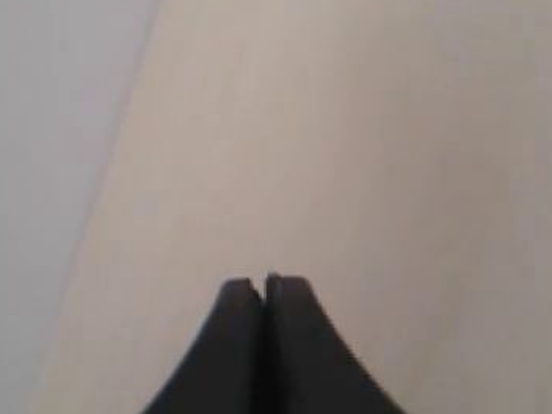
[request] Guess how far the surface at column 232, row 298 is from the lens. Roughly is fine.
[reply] Approximately 4 inches
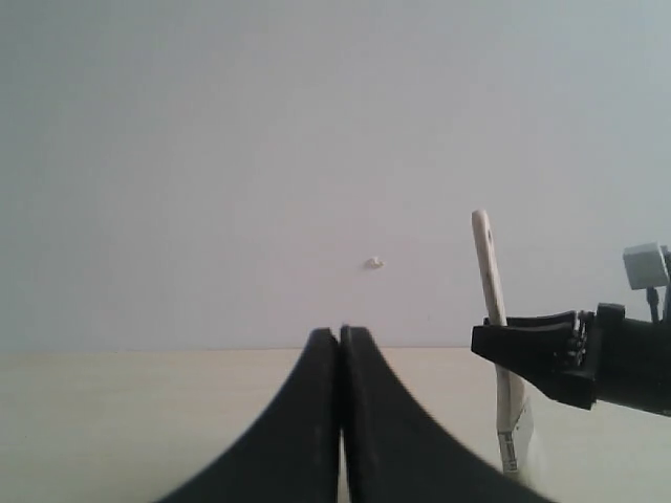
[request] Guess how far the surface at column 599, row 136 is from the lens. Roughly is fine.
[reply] Approximately 28 inches
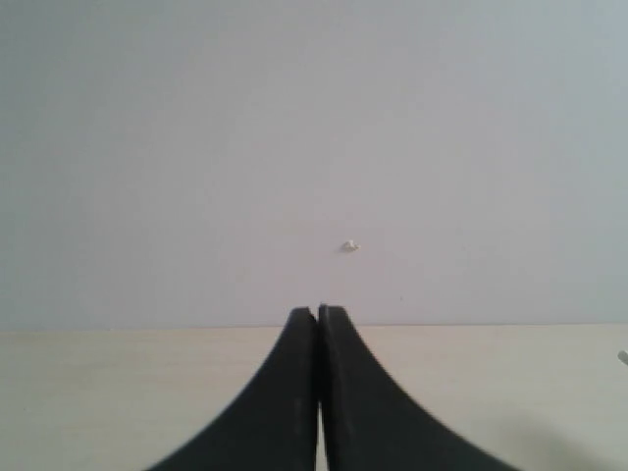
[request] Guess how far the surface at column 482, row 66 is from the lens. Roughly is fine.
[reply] Approximately 26 inches
